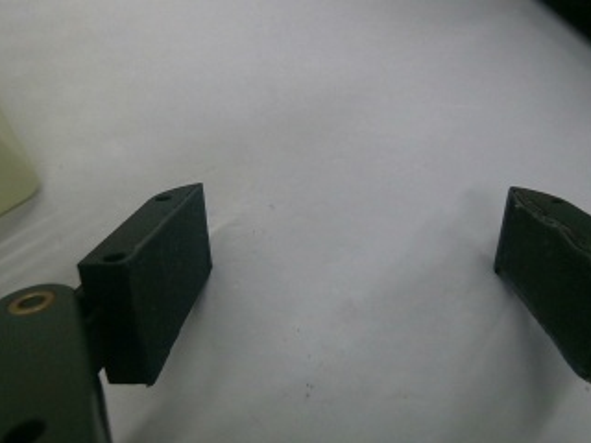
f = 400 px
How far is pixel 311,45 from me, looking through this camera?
about 13.7 centimeters
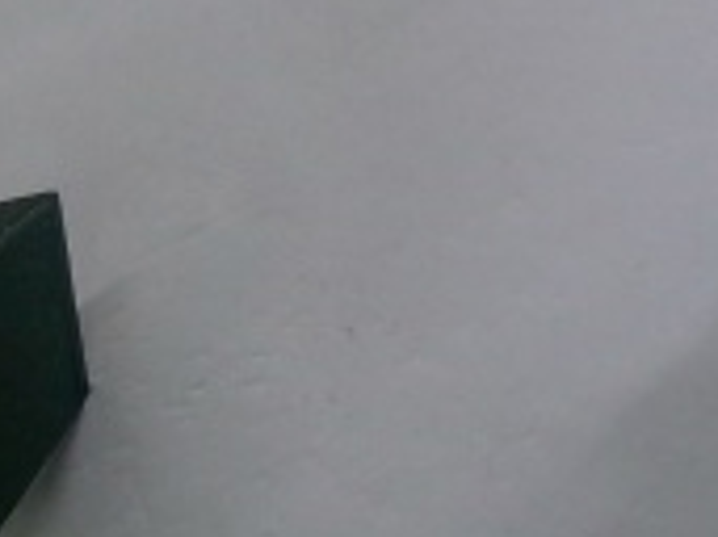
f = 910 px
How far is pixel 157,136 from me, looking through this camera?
about 11.0 centimeters
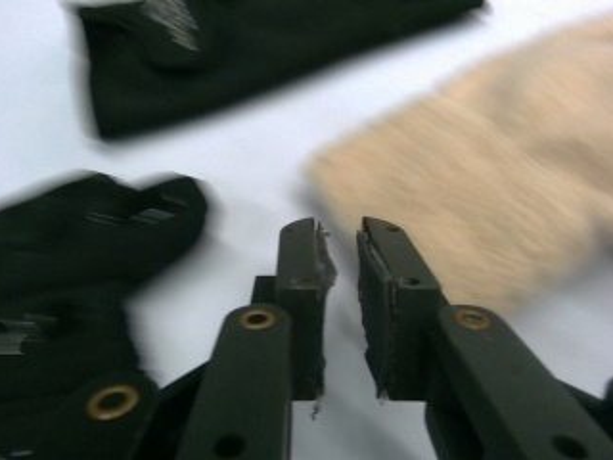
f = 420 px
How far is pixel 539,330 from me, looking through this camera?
about 11.6 centimeters
